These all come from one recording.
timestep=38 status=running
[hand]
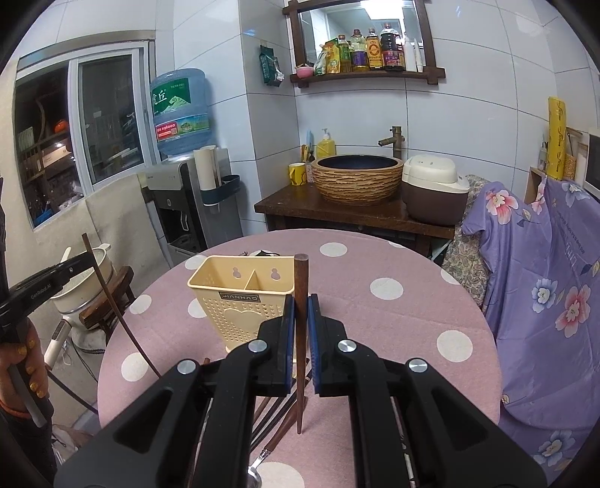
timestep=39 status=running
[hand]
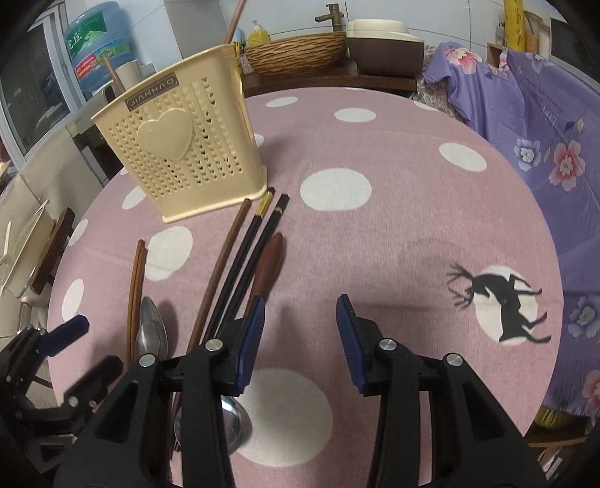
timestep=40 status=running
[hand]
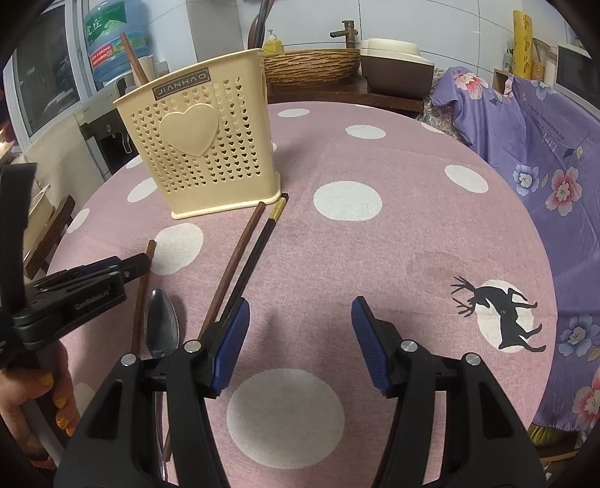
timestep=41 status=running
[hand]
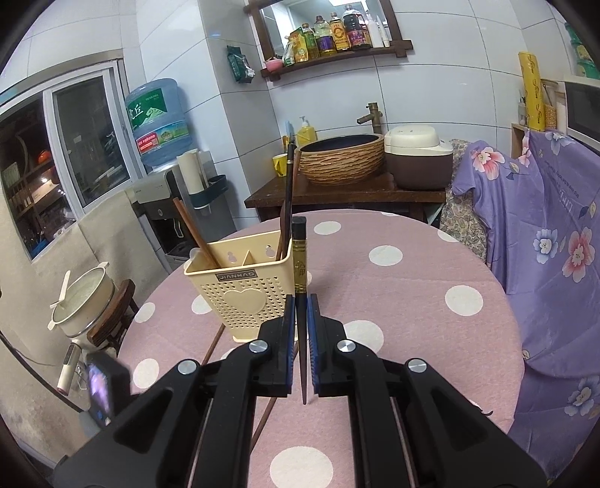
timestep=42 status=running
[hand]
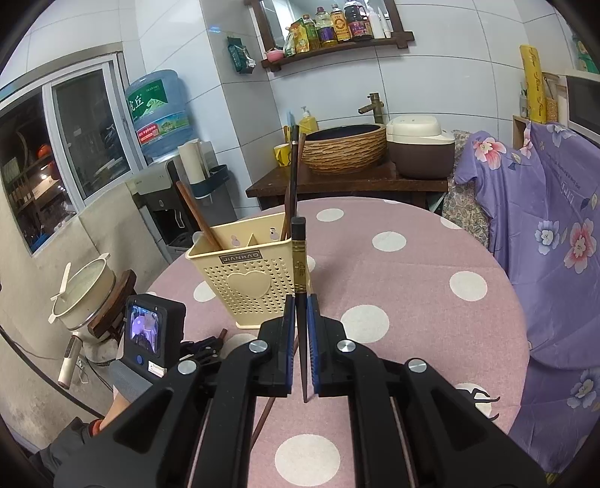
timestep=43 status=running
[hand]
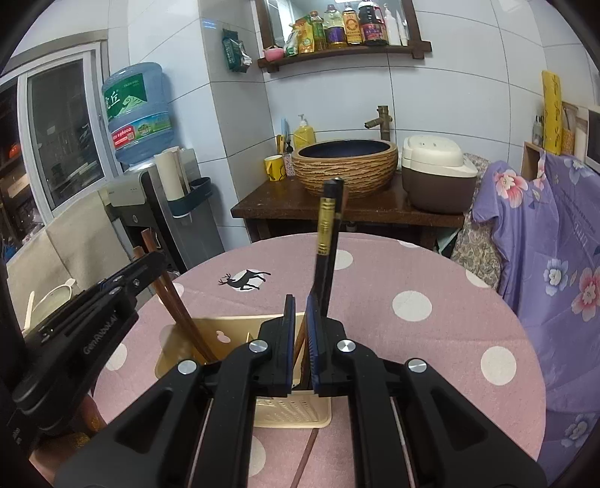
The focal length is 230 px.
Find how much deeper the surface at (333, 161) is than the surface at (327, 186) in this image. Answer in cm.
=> 51.0
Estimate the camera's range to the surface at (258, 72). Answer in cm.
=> 86.7
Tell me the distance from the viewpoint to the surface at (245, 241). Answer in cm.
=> 99.3
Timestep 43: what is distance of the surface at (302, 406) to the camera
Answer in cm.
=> 15.1
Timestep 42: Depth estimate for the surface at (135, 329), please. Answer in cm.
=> 19.3
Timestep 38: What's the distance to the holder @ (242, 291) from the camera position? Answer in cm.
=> 25.3
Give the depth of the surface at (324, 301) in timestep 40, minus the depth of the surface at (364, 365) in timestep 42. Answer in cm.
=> 9.5
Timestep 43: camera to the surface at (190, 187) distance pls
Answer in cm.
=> 74.2
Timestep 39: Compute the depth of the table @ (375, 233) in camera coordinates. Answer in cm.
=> 18.2
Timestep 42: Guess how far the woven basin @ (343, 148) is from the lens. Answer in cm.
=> 73.8
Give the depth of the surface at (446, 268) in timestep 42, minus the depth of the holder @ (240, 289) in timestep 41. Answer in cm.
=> 6.9
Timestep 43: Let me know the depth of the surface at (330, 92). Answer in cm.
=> 87.0
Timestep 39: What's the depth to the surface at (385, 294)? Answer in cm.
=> 14.9
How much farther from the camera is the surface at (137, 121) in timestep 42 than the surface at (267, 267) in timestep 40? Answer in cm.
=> 50.9
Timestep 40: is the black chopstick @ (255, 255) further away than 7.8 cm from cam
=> yes
